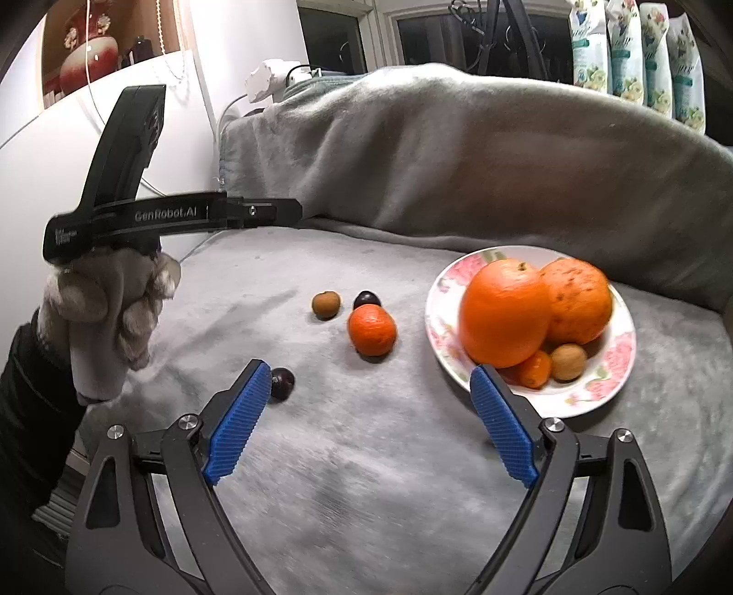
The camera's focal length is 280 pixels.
the tangerine distance from viewpoint	0.20 metres
the tangerine width	0.04 metres
sensor-to-brown fruit distance	0.15 metres
